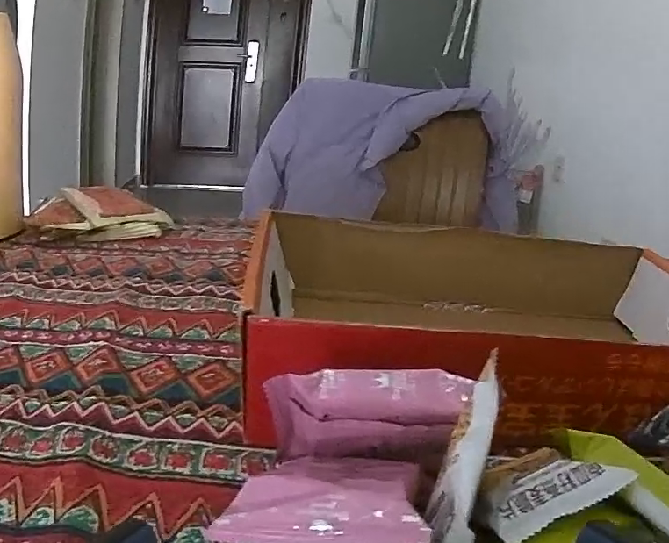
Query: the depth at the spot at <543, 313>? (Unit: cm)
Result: The spot at <543, 313> sits about 54.8 cm away.
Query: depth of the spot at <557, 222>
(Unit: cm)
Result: It's roughly 206.3 cm from the lens.
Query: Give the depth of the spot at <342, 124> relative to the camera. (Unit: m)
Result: The spot at <342, 124> sits about 1.334 m away.
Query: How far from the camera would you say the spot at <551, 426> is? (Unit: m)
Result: Close to 0.323 m.
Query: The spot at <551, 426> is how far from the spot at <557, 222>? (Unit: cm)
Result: Looks like 186.1 cm.
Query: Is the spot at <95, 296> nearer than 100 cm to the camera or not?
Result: yes
